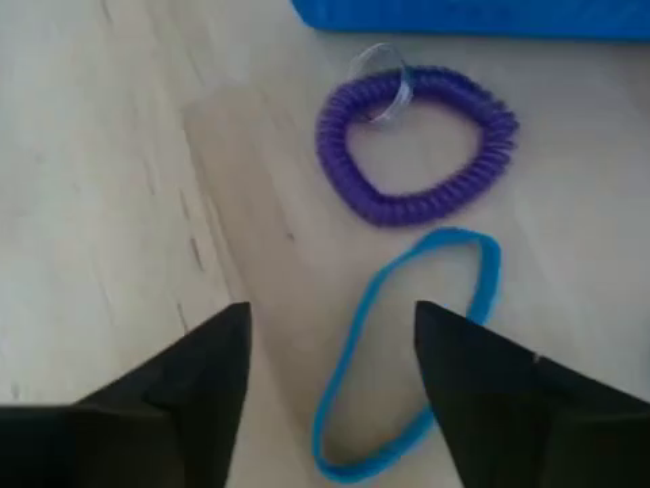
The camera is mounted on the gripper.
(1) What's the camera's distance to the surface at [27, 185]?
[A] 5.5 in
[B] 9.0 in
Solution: [A] 5.5 in
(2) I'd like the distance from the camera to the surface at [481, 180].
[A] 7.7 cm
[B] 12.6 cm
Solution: [B] 12.6 cm
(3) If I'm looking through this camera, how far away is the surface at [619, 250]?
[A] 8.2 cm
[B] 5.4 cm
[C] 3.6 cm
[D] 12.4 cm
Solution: [D] 12.4 cm
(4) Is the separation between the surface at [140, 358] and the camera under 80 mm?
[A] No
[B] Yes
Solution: [A] No
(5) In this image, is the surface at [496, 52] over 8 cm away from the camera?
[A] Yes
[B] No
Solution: [A] Yes
